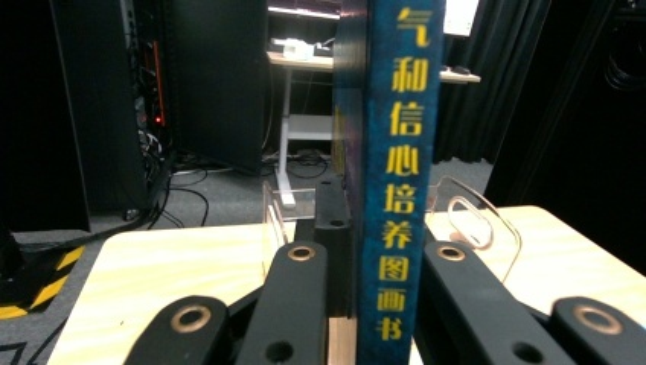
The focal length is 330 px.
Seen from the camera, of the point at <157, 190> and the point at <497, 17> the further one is the point at <497, 17>.
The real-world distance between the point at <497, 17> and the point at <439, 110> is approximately 0.68 m.
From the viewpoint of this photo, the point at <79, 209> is 1.21 m away.
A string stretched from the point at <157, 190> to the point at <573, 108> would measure 1.88 m.
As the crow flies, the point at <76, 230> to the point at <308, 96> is 1.32 m.
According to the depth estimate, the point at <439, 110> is 2.40 m from the camera.
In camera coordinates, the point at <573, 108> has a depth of 1.36 m.
